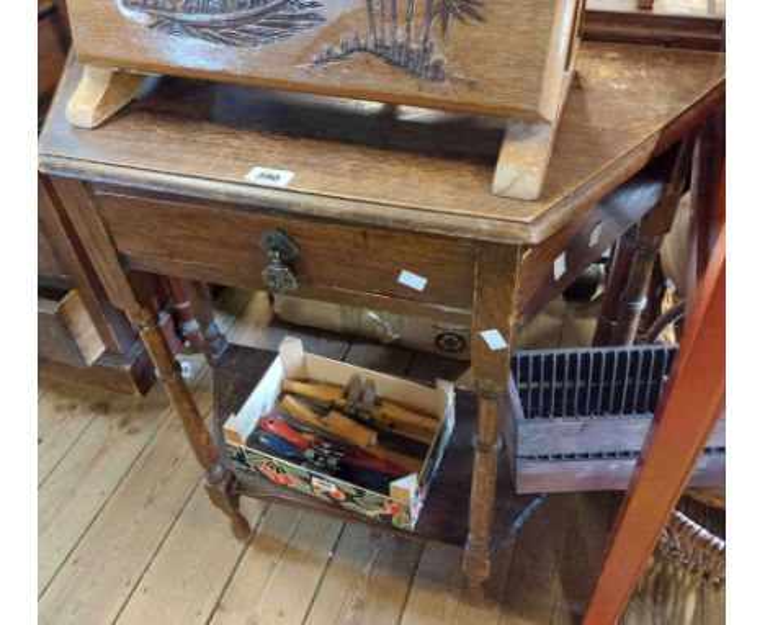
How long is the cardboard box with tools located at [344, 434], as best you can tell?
I make the cardboard box with tools located at [344, 434] about 1.0 feet.
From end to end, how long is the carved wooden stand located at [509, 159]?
It's about 1.5 feet long.
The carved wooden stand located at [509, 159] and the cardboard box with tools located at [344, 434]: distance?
It's about 1.9 feet.
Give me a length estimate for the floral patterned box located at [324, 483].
Approximately 0.9 feet.
